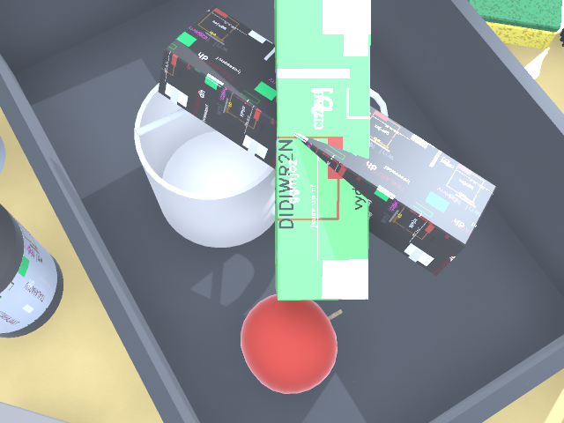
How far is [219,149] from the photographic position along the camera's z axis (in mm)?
496

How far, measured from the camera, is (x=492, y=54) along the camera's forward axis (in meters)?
0.396

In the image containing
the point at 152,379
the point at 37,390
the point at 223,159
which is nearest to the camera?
the point at 152,379

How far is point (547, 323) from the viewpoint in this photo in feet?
1.494

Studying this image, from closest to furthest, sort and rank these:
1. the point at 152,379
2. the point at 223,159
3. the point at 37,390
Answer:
1. the point at 152,379
2. the point at 37,390
3. the point at 223,159

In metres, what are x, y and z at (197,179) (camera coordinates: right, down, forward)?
(-0.059, -0.022, 0.488)

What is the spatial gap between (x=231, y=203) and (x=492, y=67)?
0.556ft

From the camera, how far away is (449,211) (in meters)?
0.359

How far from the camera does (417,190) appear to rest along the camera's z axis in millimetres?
361

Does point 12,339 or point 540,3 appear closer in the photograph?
point 12,339

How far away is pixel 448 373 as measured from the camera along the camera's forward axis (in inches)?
17.47

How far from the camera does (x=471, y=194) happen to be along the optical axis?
36.8 centimetres

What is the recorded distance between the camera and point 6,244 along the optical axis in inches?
14.83

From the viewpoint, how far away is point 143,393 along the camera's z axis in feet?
1.448

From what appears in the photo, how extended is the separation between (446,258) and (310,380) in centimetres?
10.6

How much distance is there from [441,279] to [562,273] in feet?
0.250

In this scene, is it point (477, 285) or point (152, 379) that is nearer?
point (152, 379)

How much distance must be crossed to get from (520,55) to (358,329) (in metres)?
0.250

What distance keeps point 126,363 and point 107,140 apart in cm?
16.0

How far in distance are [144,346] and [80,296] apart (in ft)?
0.477

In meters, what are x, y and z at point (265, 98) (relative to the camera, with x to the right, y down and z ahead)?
(-0.009, -0.060, 0.367)

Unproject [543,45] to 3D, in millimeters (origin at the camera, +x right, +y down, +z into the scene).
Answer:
(198, -126, 530)

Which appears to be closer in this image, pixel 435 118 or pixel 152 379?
pixel 152 379
